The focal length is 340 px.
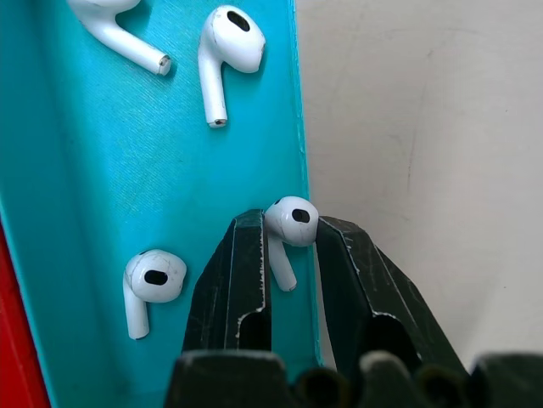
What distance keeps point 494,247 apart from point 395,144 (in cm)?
5.8

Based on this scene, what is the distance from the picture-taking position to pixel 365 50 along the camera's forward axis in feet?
0.354

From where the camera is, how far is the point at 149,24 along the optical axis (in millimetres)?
99

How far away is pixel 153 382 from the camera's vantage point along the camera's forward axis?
11.7 cm

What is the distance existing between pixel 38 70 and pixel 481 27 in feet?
0.454

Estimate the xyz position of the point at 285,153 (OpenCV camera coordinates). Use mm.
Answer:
(6, -16, 110)

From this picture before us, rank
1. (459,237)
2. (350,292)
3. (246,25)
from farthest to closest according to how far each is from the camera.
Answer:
1. (459,237)
2. (246,25)
3. (350,292)

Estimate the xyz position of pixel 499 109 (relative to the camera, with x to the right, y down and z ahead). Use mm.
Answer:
(82, -33, 117)

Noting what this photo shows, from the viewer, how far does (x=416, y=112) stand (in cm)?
11.3

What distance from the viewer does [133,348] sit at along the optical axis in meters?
0.114

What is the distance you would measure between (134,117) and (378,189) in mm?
84

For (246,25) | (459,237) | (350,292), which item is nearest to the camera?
(350,292)

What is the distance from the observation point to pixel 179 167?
0.352ft

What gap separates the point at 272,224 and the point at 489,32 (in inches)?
3.84

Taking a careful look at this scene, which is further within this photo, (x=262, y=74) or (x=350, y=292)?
(x=262, y=74)

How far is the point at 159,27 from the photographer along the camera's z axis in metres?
0.099

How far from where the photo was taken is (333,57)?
4.21 inches

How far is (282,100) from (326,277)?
5.6 cm

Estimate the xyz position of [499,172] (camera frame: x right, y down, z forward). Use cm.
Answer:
(8.5, -1.1, 12.1)

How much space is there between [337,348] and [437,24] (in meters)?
0.106

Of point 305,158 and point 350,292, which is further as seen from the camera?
point 305,158

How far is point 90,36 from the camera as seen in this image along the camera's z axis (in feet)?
0.317

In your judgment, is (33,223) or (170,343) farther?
(170,343)
